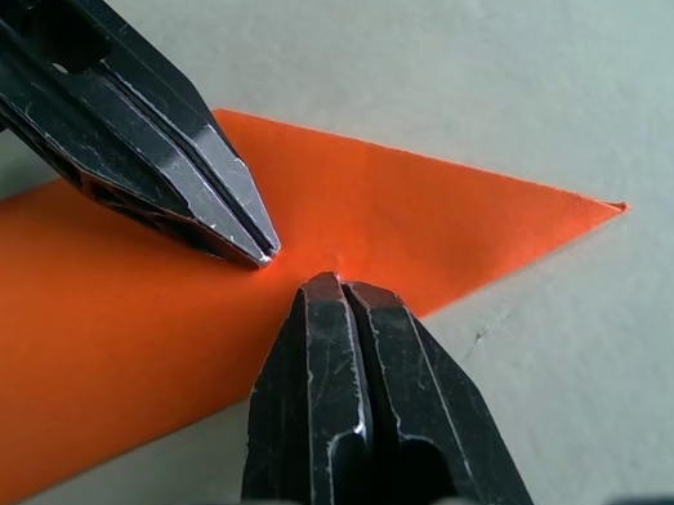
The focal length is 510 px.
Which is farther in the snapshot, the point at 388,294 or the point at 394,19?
the point at 394,19

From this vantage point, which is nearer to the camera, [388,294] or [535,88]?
[388,294]

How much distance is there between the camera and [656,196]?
11.7cm

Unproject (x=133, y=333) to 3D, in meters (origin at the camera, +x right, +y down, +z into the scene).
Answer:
(-0.042, 0.017, 0.102)

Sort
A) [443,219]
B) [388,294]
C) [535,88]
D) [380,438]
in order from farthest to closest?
1. [535,88]
2. [443,219]
3. [388,294]
4. [380,438]

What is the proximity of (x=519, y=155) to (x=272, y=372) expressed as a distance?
8.5cm

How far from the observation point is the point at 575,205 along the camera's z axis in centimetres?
11.4

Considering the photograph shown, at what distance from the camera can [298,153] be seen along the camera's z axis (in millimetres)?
125

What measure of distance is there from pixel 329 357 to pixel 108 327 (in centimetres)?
5.8

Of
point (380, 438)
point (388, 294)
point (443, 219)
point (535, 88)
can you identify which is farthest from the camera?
point (535, 88)

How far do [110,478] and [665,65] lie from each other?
0.17m

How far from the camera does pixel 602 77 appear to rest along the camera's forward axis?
134mm

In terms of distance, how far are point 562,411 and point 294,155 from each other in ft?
0.26

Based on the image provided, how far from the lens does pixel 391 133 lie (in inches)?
5.03

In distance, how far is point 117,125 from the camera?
0.09 m

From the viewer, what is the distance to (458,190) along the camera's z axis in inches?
4.58

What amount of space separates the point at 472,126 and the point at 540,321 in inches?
2.02

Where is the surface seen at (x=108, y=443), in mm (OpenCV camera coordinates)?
(-44, 37, 96)

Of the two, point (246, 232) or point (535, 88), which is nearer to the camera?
point (246, 232)

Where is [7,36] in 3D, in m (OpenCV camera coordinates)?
(-0.065, -0.043, 0.093)

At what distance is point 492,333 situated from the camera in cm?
10.4

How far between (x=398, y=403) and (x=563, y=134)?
0.09 m

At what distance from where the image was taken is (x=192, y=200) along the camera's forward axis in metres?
0.10
